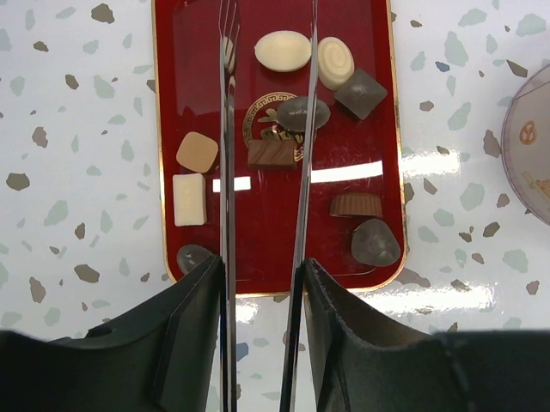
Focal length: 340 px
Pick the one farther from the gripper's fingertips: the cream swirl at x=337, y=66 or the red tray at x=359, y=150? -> the cream swirl
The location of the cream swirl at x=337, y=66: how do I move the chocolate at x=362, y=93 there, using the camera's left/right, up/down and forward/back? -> left by 0.016 m, up by 0.021 m and forward by 0.005 m
